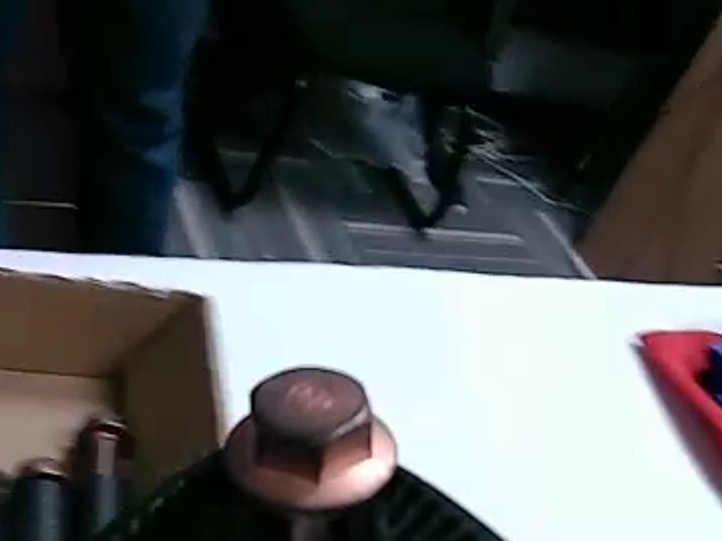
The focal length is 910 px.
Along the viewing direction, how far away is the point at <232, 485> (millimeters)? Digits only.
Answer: 117
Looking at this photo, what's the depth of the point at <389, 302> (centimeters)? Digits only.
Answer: 48.0
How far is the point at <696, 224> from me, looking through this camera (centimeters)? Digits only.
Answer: 190.2
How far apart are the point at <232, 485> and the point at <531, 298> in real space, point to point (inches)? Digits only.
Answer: 17.1
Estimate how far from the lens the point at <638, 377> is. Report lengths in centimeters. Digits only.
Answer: 51.0
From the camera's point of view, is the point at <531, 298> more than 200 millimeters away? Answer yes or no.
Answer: Yes
